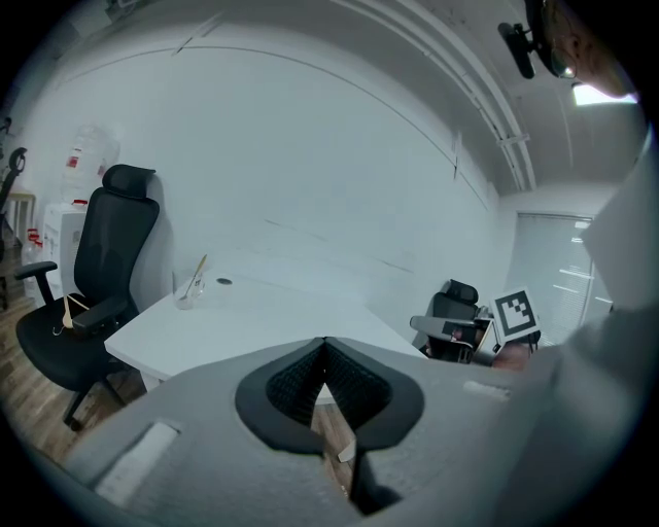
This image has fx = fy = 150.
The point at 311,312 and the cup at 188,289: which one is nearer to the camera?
the cup at 188,289

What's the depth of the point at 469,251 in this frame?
approximately 1276 mm

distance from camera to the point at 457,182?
approximately 1091 mm

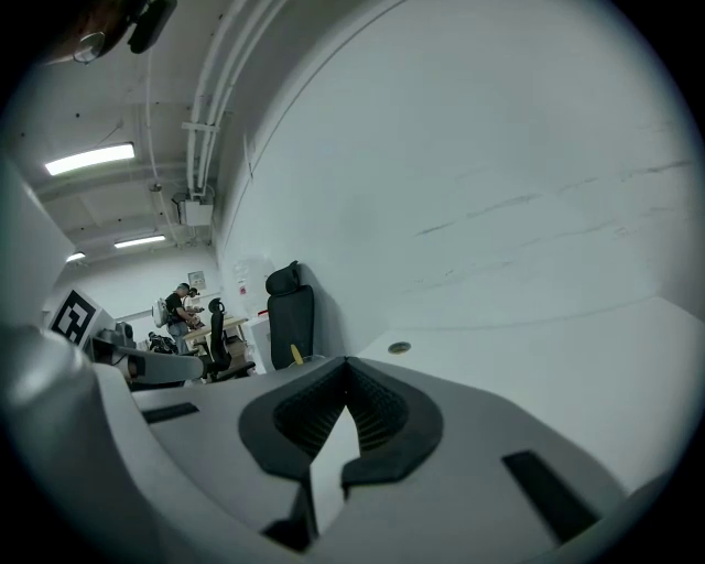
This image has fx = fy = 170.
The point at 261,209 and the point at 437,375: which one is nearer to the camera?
the point at 437,375

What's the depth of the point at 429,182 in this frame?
approximately 411 mm

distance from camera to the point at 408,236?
approximately 492 mm

